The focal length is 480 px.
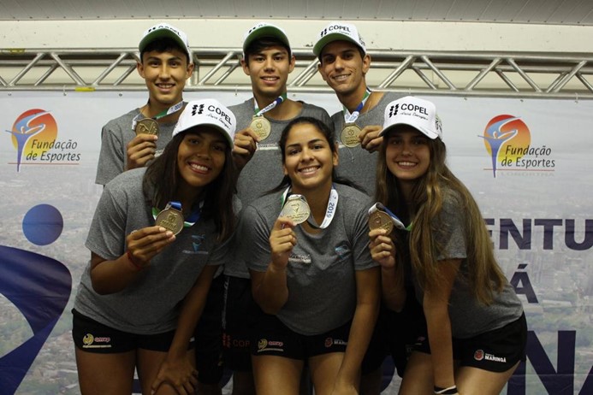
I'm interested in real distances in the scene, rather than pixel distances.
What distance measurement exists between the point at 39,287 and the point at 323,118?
255cm

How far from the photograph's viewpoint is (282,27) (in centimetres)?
447

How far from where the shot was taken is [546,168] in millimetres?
3557

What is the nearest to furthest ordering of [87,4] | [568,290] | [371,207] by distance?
[371,207], [568,290], [87,4]

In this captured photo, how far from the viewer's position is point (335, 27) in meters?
2.40

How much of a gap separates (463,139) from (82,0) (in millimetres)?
3505

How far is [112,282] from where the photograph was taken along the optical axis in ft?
6.27

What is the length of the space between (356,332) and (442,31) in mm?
3416

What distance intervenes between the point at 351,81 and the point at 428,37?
8.02 feet

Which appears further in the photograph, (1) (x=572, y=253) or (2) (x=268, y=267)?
(1) (x=572, y=253)

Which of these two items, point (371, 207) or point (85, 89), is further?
point (85, 89)

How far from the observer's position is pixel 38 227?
11.7 ft

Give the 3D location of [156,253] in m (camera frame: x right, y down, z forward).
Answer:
(-0.54, 0.21, 1.83)

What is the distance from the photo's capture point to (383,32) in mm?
4445

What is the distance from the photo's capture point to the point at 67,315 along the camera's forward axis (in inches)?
140

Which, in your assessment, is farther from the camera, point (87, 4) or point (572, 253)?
point (87, 4)

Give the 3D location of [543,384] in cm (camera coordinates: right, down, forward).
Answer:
(180, 136, 349)

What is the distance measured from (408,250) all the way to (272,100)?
1027 mm

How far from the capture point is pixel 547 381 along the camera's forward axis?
3.49 m

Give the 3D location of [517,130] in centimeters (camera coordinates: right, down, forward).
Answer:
(164, -50, 357)

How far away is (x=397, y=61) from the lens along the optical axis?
4.23 meters

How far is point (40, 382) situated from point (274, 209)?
2.64 metres

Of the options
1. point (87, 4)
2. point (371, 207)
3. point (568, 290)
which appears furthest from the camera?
point (87, 4)
